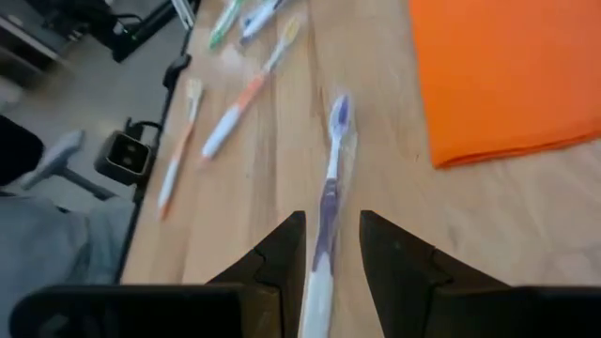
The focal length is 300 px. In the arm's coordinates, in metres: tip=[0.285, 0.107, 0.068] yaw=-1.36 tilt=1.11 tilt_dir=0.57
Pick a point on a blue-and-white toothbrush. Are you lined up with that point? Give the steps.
Blue-and-white toothbrush: at (320, 289)
Where the gripper would land, going straight down: (398, 271)
Error right in the image ≈ -0.044 m
Error up in the image ≈ -0.004 m
Image right, in the arm's axes = (cos(yaw), sin(yaw)) = (cos(-1.36), sin(-1.36)) = (0.209, -0.978)
Image up, in the arm's axes = (-sin(yaw), cos(yaw)) = (0.978, 0.209)
Move = error right · image right + error up · image up = -0.044 · (0.209, -0.978) + (-0.004) · (0.978, 0.209) = (-0.013, 0.042) m
New position = tip + move = (0.285, 0.107) + (-0.013, 0.042) = (0.272, 0.149) m
Distance to move = √((-0.013)² + 0.042²) = 0.044 m
Lined up (within 0.02 m)? 0.044 ≥ 0.02, so no
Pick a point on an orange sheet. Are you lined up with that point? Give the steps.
Orange sheet: at (510, 51)
Where the gripper would land, going straight down: (398, 271)
Error right in the image ≈ 0.090 m
Error up in the image ≈ 0.111 m
Image right, in the arm's axes = (cos(yaw), sin(yaw)) = (cos(-1.36), sin(-1.36)) = (0.209, -0.978)
Image up, in the arm's axes = (-sin(yaw), cos(yaw)) = (0.978, 0.209)
Move = error right · image right + error up · image up = 0.090 · (0.209, -0.978) + 0.111 · (0.978, 0.209) = (0.127, -0.065) m
New position = tip + move = (0.285, 0.107) + (0.127, -0.065) = (0.412, 0.042) m
Distance to move = √(0.127² + (-0.065)²) = 0.143 m
Lined up (within 0.02 m)? 0.143 ≥ 0.02, so no
